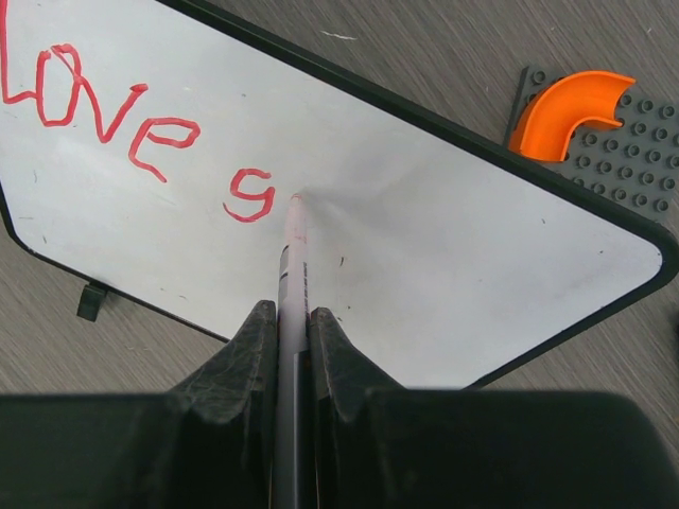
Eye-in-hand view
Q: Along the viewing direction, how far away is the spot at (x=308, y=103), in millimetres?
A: 163 millimetres
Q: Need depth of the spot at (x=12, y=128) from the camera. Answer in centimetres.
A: 20.4 centimetres
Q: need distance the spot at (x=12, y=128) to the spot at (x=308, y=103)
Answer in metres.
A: 0.149 metres
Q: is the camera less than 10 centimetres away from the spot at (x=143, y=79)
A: no
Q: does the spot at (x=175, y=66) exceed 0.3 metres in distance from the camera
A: no
